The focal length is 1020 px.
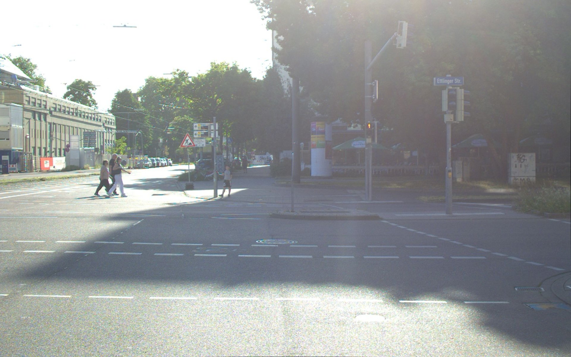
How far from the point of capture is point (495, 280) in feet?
45.1

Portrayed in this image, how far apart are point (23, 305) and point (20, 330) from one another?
1.50m

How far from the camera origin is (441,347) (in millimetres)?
8816

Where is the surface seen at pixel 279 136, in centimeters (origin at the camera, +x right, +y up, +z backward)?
(-26, 269, -7279)

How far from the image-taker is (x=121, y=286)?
41.0ft

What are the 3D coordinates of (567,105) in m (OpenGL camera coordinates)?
(12.04, 2.91, -43.27)

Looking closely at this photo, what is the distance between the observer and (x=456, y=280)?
1372cm

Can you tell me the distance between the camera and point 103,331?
30.3ft

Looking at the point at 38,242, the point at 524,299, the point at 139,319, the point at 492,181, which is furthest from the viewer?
the point at 492,181

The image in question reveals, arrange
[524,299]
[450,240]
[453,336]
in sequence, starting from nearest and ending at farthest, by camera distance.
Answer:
[453,336], [524,299], [450,240]

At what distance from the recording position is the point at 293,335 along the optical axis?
9242 mm

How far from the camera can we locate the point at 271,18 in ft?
172

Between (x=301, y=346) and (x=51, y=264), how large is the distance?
695 cm

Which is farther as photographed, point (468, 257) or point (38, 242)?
point (38, 242)

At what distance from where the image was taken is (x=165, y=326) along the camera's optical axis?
9.56 metres

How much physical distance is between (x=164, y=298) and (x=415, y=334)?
3260 mm

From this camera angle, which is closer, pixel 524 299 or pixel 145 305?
pixel 145 305

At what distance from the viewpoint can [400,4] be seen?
156ft

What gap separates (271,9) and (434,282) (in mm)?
40298

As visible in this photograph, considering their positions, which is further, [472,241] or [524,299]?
[472,241]

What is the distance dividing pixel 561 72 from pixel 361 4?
10036mm

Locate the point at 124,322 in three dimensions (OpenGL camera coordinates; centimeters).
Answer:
(-152, -141, -976)

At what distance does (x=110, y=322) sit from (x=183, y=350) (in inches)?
64.7
